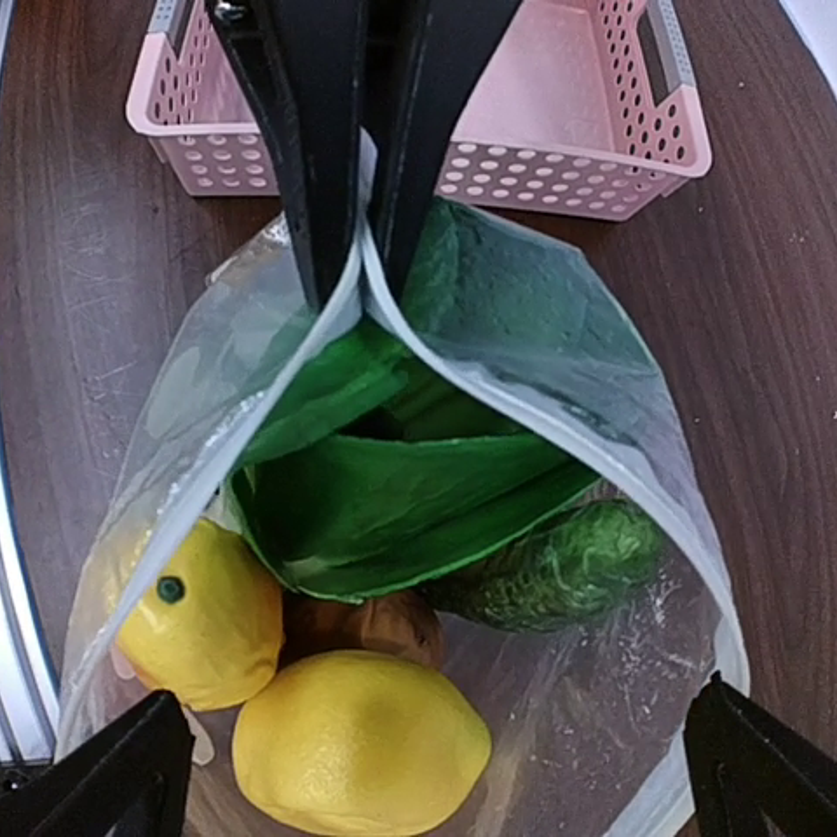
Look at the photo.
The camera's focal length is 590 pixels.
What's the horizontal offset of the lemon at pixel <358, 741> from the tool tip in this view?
2.1 cm left
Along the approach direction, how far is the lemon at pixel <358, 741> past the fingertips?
3.3 cm
